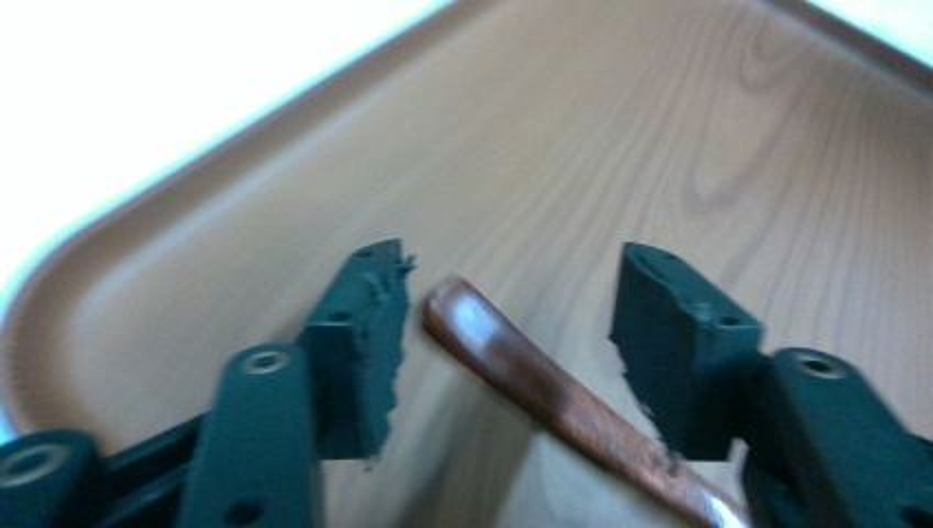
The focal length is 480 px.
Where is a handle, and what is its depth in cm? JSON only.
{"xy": [529, 381], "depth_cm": 9.9}
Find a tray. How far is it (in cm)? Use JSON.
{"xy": [615, 141], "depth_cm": 18.3}
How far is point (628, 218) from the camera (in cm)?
16.2
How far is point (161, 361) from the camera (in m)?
0.104
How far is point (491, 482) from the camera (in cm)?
10.6
